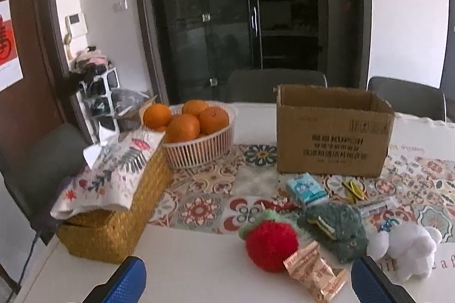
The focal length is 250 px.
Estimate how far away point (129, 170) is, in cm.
34.2
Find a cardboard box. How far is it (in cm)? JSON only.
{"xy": [328, 130], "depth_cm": 44.6}
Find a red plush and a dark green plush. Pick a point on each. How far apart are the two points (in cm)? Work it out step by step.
Red plush: at (272, 242), depth ≈ 33.1 cm
Dark green plush: at (351, 242), depth ≈ 35.2 cm
Offset across the image ≈ 12.6 cm
Depth offset = 35.2 − 33.1 = 2.1 cm
Straight-line distance = √(offset across the image² + depth offset²) = √(12.6² + 2.1²) = 12.8 cm
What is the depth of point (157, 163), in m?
0.47
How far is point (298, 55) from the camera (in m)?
1.87
